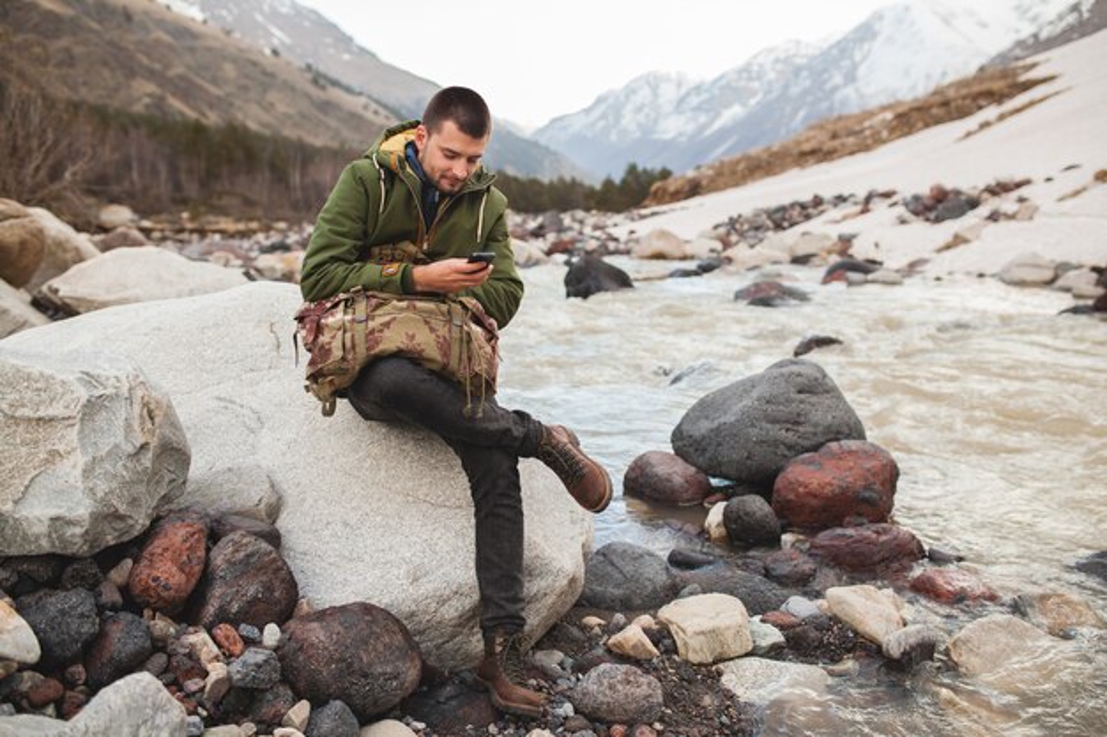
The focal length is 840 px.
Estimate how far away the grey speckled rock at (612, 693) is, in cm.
296.9
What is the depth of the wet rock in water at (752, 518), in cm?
484.4
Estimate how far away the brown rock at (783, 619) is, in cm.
372.5
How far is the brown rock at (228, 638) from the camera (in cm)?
278.1
